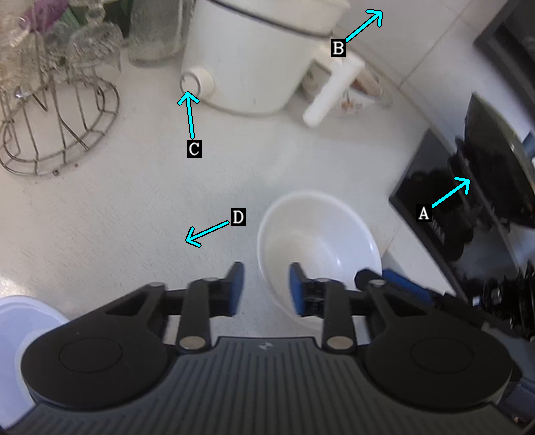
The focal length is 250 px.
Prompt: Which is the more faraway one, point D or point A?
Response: Point A is further away.

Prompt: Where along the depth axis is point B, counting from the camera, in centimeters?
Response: Roughly 54.6 centimetres.

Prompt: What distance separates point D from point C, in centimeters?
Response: It comes to 17.1 centimetres.

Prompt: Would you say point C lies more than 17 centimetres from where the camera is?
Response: Yes

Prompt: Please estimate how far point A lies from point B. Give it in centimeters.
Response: 59.4 centimetres

